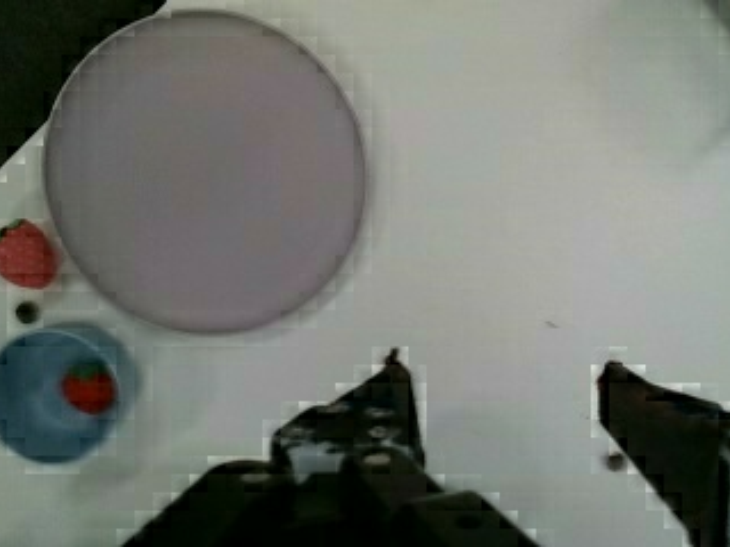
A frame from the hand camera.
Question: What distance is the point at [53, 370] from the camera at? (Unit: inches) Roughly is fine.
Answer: 21

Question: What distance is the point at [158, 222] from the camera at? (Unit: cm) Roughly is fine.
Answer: 52

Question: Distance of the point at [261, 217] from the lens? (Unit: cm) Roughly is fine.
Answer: 52

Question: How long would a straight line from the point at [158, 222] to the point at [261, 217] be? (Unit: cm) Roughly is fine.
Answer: 8

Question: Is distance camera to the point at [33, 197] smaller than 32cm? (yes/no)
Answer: No.

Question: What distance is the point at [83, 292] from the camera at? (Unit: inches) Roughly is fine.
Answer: 21

